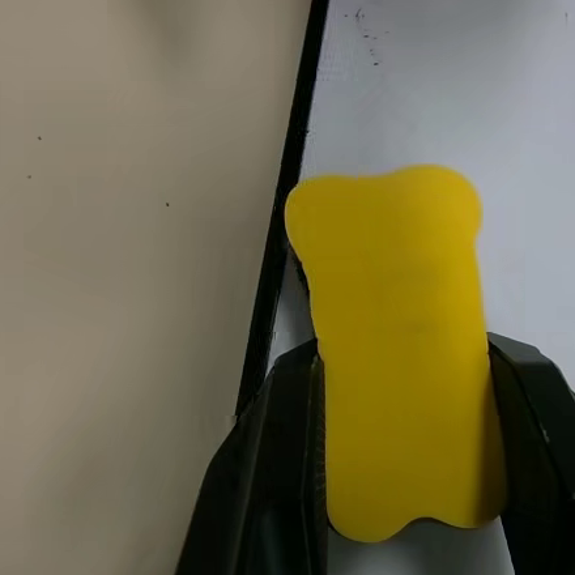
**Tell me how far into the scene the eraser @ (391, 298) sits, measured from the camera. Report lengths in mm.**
87 millimetres or so.

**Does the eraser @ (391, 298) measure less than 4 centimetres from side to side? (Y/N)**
Y

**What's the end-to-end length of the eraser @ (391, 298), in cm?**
6 centimetres.

